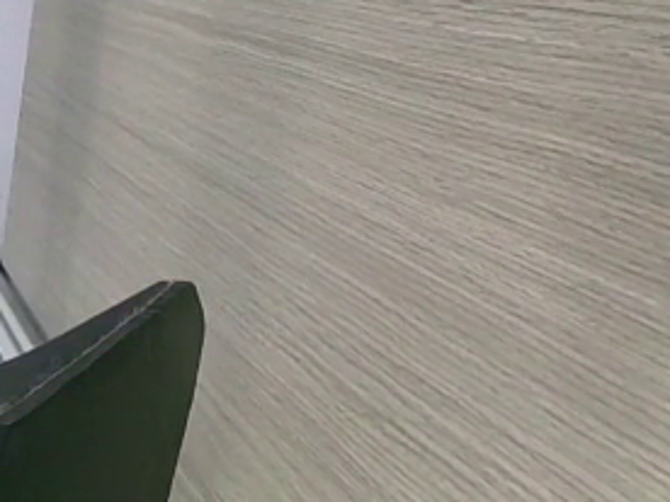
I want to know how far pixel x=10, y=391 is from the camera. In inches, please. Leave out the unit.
4.1
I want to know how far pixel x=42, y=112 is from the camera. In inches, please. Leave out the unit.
27.5
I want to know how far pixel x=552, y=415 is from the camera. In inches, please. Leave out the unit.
9.4
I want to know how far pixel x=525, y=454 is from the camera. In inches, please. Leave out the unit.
9.7
